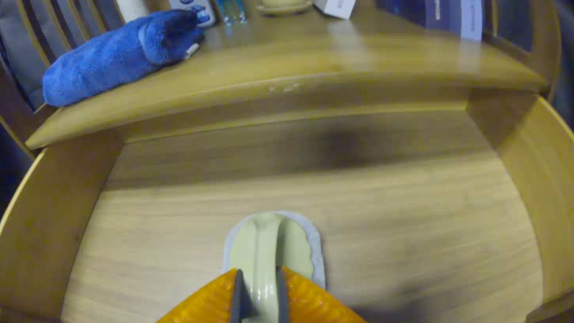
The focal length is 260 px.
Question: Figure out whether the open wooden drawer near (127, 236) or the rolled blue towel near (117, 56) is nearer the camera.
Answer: rolled blue towel

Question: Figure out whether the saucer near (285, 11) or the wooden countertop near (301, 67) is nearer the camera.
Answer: wooden countertop

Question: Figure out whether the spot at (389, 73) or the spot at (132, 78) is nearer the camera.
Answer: spot at (389, 73)

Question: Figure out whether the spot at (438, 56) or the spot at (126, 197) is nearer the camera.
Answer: spot at (438, 56)

